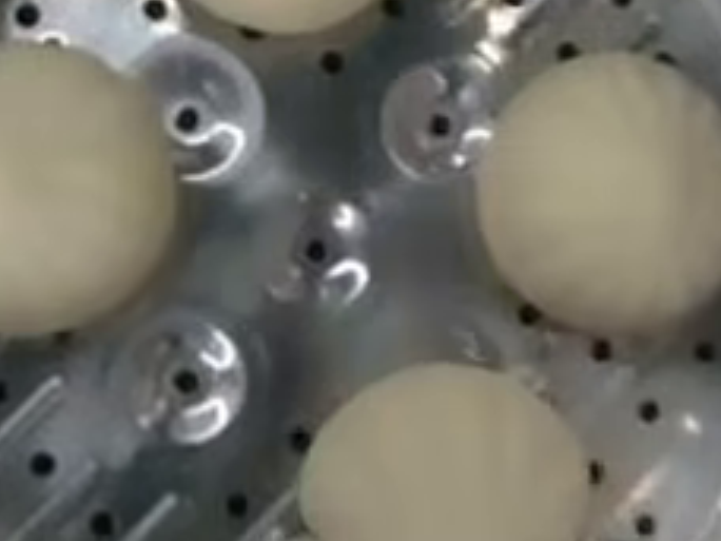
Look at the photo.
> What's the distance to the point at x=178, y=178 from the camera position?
27.7 cm
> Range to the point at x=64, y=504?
28.4 cm
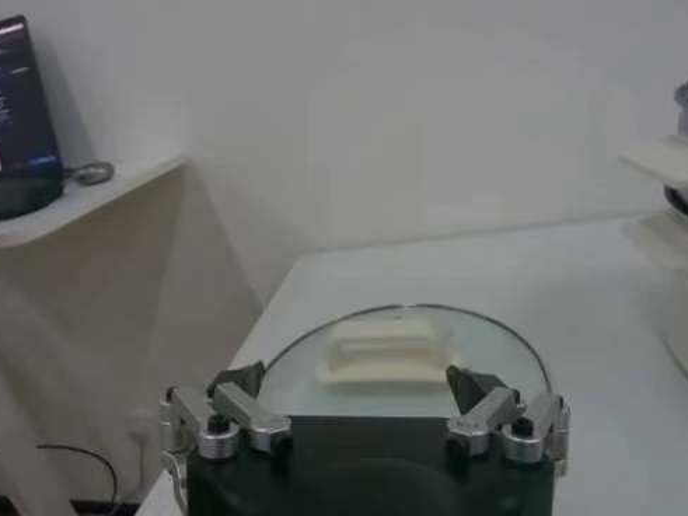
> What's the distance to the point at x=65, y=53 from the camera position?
74.9 cm
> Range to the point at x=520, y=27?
60.3 cm
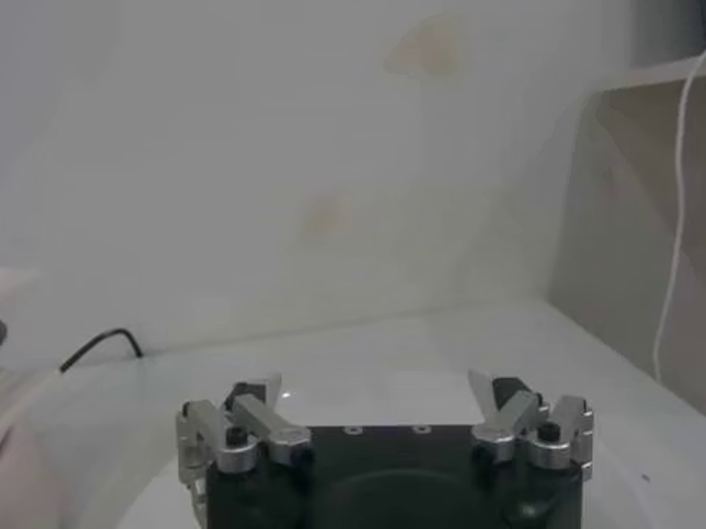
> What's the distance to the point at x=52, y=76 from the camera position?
49.5 cm
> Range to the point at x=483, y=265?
59.8 cm
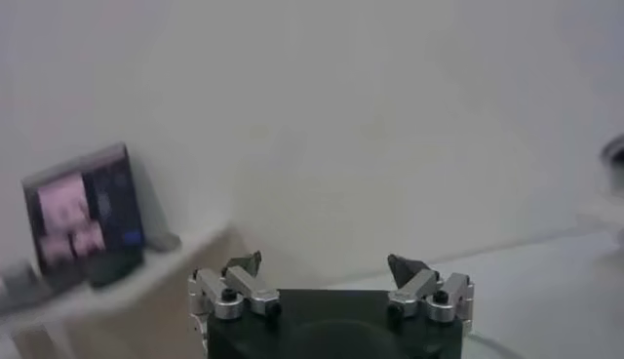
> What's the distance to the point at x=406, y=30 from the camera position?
60.2 cm
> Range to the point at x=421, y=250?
65.7 cm
